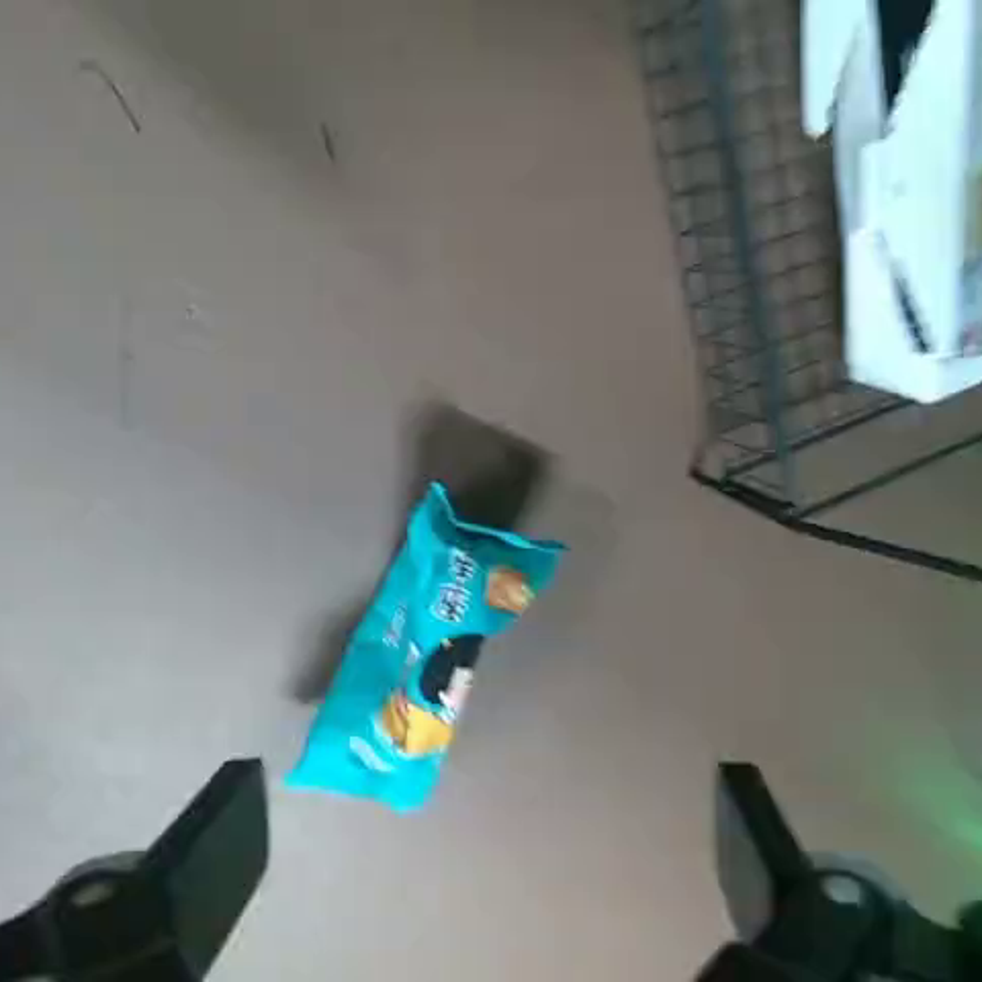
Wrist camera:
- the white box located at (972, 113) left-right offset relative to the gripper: right: 13.9 cm
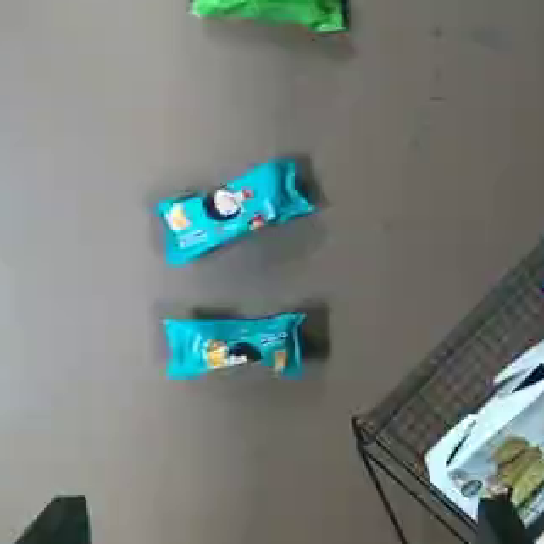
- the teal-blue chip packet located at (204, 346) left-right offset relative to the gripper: left: 9.4 cm
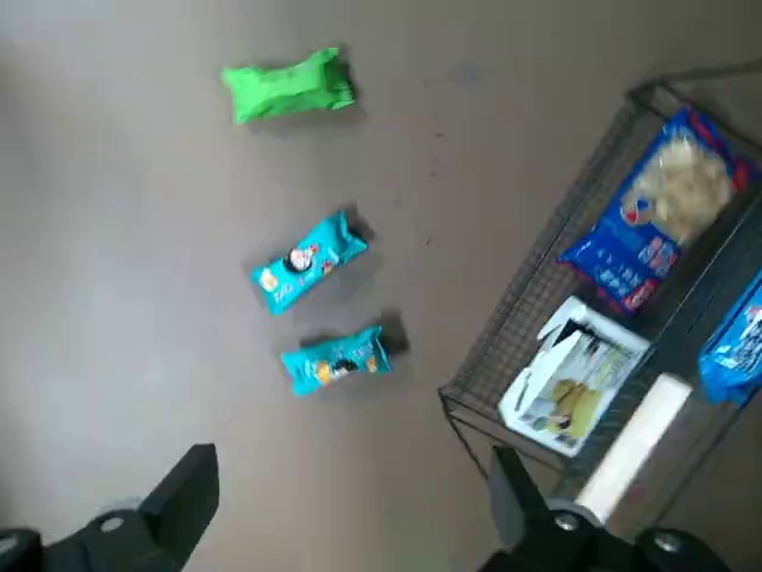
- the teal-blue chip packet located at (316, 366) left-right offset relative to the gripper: left: 6.7 cm
